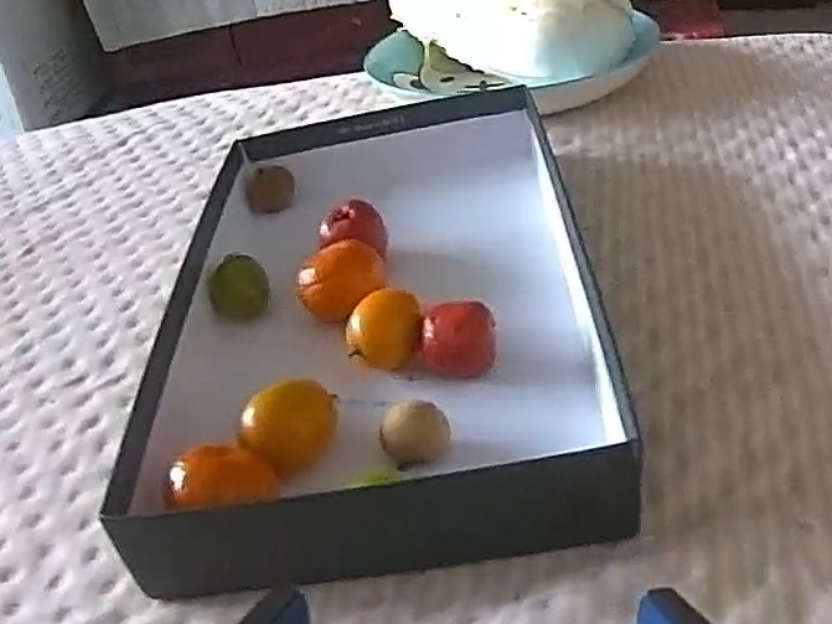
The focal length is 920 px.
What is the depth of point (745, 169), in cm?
47.9
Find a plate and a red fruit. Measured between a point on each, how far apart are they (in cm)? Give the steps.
Plate: at (572, 93), depth ≈ 54.7 cm
Red fruit: at (455, 345), depth ≈ 35.4 cm
Gap in the image plane ≈ 17.8 cm
Depth gap = 54.7 - 35.4 = 19.3 cm
Distance = √(gap in the image plane² + depth gap²) = √(17.8² + 19.3²) = 26.3 cm
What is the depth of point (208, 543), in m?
0.283
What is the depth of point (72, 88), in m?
2.023
